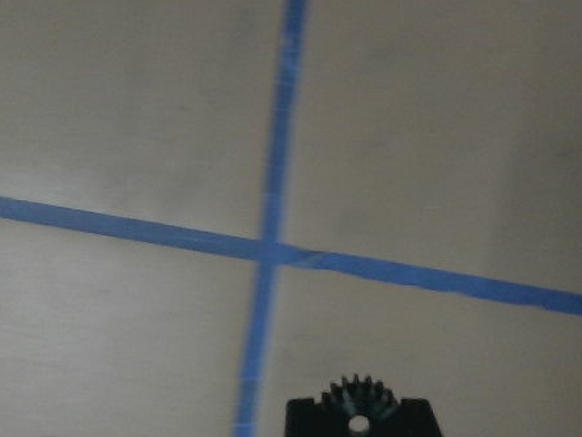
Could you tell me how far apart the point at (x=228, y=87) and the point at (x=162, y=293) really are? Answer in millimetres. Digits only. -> 101
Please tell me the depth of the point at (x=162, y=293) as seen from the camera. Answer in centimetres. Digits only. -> 28.8
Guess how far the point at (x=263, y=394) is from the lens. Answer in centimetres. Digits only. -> 29.1
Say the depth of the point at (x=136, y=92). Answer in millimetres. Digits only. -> 278
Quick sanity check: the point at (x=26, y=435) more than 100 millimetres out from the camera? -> Yes
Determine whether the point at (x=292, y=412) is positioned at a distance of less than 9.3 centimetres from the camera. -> No
